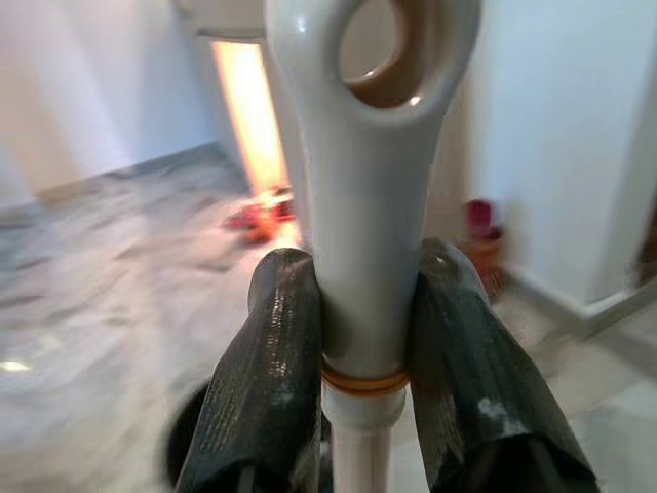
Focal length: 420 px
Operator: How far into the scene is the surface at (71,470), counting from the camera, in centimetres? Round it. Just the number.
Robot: 93
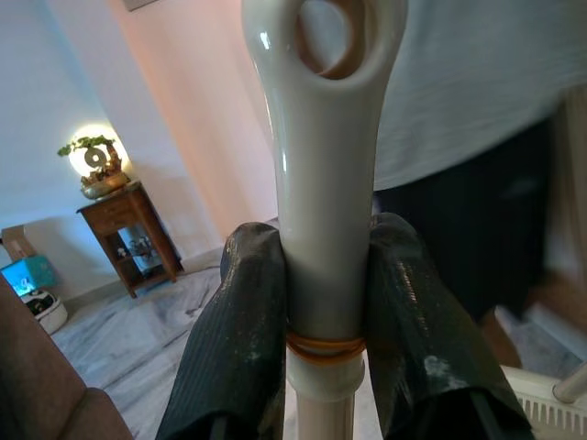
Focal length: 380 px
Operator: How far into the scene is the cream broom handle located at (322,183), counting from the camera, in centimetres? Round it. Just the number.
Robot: 7
